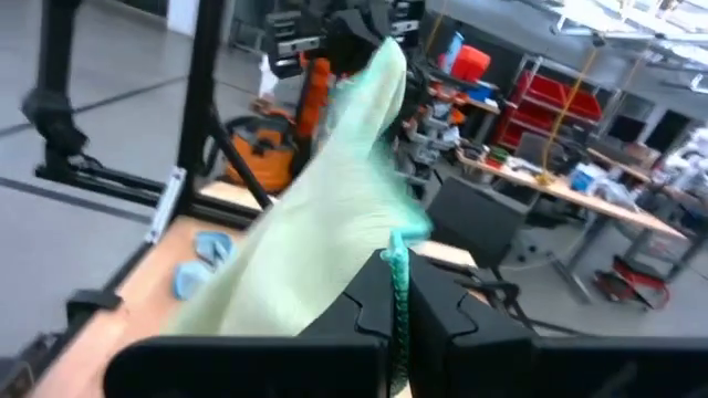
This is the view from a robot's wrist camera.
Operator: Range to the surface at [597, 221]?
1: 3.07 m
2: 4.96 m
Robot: 1
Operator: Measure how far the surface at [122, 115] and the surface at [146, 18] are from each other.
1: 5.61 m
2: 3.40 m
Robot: 2
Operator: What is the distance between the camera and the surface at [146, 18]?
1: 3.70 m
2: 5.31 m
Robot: 2
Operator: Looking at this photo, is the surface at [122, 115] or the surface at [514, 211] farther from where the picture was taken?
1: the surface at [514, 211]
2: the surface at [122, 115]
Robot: 2
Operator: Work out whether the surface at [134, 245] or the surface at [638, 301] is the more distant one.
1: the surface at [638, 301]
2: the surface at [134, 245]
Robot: 1
